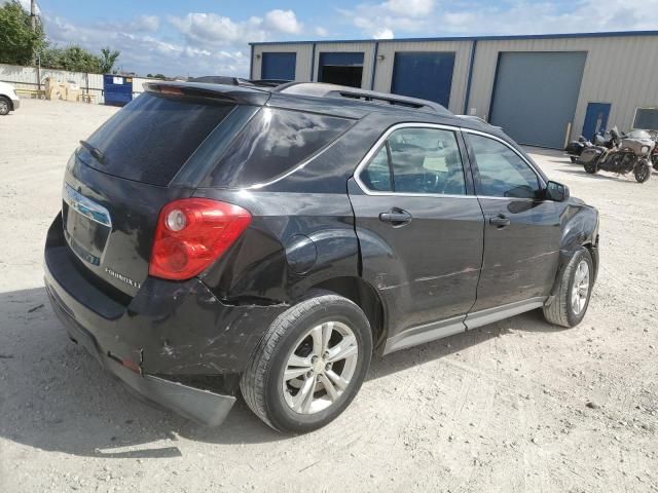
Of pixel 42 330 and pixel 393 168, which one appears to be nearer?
pixel 393 168

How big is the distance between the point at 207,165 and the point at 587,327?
389cm

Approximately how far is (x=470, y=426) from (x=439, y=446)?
0.99 feet

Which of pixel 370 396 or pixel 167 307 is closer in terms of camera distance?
pixel 167 307

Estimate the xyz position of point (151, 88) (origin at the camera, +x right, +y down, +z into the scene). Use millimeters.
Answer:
(-1020, -907, 3125)

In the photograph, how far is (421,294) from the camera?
10.7ft

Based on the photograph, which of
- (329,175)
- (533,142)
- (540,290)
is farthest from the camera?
(533,142)

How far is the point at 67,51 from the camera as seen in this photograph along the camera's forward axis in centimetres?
5106

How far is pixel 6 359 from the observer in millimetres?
3336

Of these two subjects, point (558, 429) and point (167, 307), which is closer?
point (167, 307)

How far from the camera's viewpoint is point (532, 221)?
4.03m

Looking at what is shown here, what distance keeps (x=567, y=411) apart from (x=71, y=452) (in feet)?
9.27

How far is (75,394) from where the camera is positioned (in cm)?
305

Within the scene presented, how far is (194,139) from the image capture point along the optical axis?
8.51ft

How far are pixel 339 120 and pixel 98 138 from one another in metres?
1.41

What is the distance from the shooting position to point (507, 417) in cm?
325

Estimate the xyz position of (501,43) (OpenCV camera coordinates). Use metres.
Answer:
(8.60, -10.14, 27.14)

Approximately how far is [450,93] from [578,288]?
1063 inches

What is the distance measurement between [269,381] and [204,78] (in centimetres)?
185

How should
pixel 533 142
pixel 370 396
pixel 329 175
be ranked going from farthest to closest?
1. pixel 533 142
2. pixel 370 396
3. pixel 329 175

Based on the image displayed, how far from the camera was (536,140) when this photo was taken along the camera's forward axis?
26.7 m

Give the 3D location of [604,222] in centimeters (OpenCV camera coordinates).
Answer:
(489, -43, 966)

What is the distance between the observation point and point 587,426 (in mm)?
3229
